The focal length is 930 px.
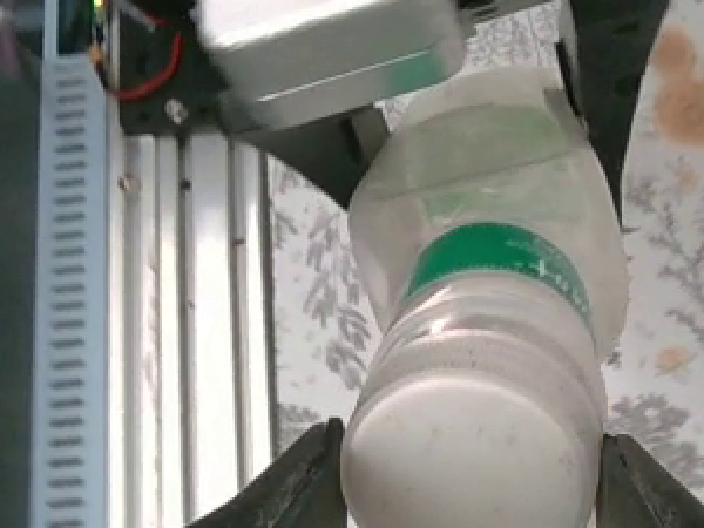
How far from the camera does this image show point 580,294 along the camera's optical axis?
17.7 centimetres

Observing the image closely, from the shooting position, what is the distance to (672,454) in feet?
1.56

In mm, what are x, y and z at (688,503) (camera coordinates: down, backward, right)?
(28, -104, 40)

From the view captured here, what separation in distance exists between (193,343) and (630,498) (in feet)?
1.45

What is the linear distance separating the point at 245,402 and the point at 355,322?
0.07 m

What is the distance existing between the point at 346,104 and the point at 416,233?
0.150 feet

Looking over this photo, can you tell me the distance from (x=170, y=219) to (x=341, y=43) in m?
0.41

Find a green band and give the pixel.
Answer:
[493,266]

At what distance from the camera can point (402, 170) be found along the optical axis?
0.22 meters

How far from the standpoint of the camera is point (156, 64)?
22.93 inches

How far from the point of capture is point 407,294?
17.4 centimetres

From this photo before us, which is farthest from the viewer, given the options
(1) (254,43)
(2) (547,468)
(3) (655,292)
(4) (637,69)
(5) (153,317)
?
(5) (153,317)

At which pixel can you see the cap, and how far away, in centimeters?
(470,482), 13.4 centimeters

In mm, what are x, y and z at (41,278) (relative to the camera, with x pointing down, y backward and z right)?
(9, -559, -176)

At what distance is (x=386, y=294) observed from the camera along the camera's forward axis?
0.22 m

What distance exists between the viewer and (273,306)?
0.53m

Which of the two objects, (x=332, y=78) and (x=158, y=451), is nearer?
(x=332, y=78)

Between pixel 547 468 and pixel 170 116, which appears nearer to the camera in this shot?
pixel 547 468

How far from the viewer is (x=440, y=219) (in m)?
0.20
